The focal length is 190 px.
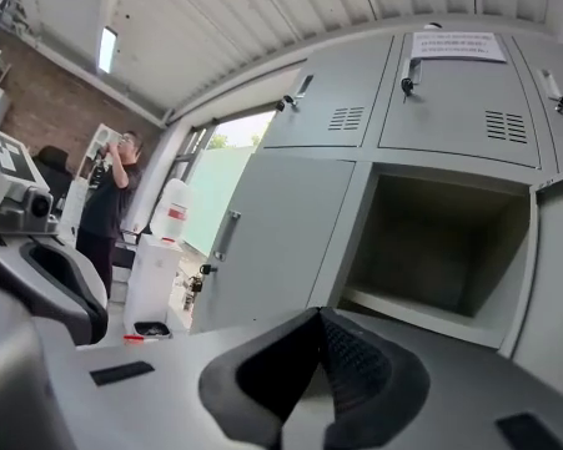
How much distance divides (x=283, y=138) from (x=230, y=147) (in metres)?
2.09

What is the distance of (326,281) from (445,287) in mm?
450

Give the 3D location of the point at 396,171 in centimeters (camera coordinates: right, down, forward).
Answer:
(17.9, -8.5, 25.4)

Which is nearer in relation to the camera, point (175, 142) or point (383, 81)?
point (383, 81)

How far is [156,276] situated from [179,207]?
0.54 m

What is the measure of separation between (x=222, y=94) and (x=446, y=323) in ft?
9.80

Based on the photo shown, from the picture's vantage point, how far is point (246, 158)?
196.1cm

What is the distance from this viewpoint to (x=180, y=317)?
4.328ft

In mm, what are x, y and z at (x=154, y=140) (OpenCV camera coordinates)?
(-2786, -1733, 3584)

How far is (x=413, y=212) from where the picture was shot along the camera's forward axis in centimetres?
42.2

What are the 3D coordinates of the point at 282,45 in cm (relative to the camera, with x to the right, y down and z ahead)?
(-7.9, -178.3, 144.8)

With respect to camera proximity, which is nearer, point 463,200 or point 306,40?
point 463,200

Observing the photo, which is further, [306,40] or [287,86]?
[287,86]

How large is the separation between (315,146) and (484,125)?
30.9 centimetres

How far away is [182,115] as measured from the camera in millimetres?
3236

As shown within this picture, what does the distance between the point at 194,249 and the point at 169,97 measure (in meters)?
3.15

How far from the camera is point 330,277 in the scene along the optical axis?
0.873 ft

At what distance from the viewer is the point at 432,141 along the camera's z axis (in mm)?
214

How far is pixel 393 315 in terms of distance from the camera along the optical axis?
0.24 metres

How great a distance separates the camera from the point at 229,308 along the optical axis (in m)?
0.36

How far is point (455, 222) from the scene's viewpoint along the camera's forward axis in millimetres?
372

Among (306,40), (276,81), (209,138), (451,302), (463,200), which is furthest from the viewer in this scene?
(209,138)

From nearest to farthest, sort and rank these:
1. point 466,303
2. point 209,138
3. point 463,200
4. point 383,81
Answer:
1. point 463,200
2. point 383,81
3. point 466,303
4. point 209,138
